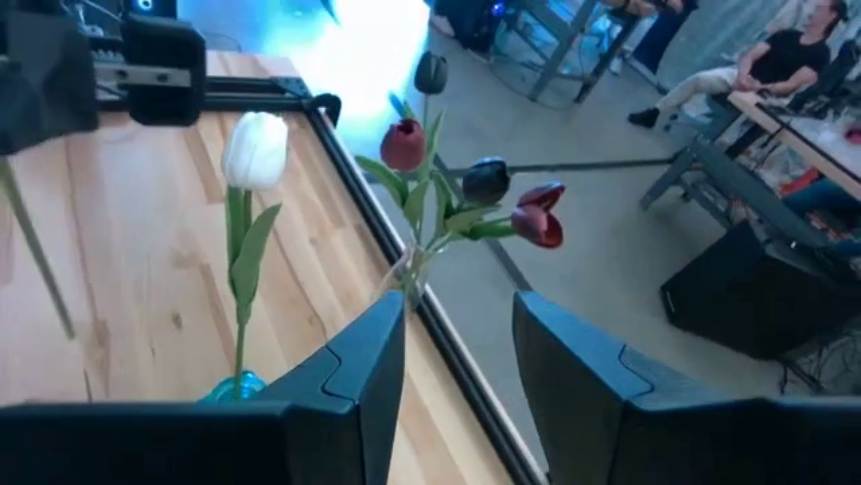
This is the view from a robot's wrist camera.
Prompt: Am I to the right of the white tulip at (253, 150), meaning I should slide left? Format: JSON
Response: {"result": true}

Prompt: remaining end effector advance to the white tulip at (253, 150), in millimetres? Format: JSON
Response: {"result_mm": 151}

